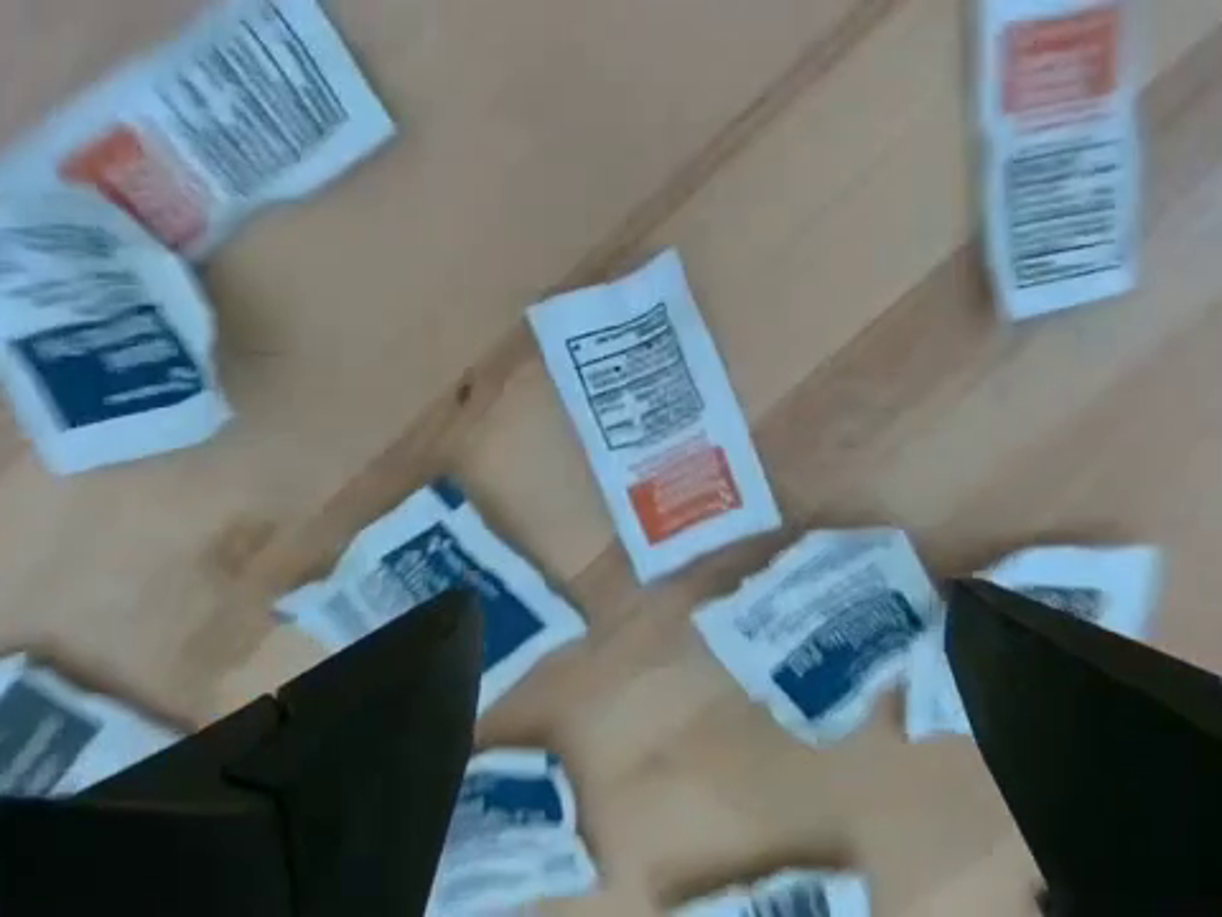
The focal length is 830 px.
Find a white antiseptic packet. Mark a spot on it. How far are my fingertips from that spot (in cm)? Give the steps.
Where the fingertips would meet: at (709, 611), depth ~ 11.0 cm
White antiseptic packet: at (815, 627), depth ~ 18.3 cm
Forward = object depth - fingertip depth = 18.3 - 11.0 = 7.3 cm
Right of the fingertips ~ 3.0 cm
Down from the fingertips ~ 1.7 cm
Distance = sqrt(forward**2 + right**2 + down**2) = sqrt(7.3**2 + 3.0**2 + 1.7**2) = 8.1 cm
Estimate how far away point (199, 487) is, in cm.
16.0
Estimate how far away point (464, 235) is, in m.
0.148
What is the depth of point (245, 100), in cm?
13.6
